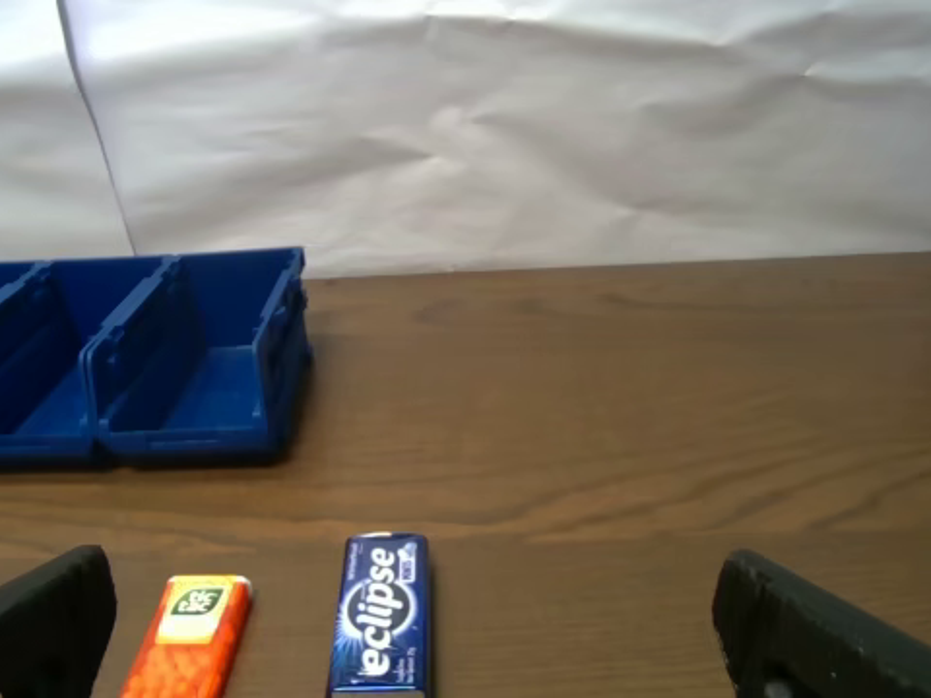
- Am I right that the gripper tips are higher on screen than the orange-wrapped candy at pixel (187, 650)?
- Yes.
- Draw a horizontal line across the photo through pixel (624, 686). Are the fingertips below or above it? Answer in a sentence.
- The fingertips appear above pixel (624, 686) in the photo.
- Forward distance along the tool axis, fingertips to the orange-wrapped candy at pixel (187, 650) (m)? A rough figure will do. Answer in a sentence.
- Counting only the direction the gripper points, the orange-wrapped candy at pixel (187, 650) is ahead of the jaw tips by 0.09 m.
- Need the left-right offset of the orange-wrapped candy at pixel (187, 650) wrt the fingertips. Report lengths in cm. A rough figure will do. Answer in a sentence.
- The lateral move that lines the hand up with the orange-wrapped candy at pixel (187, 650) is 10 cm left.
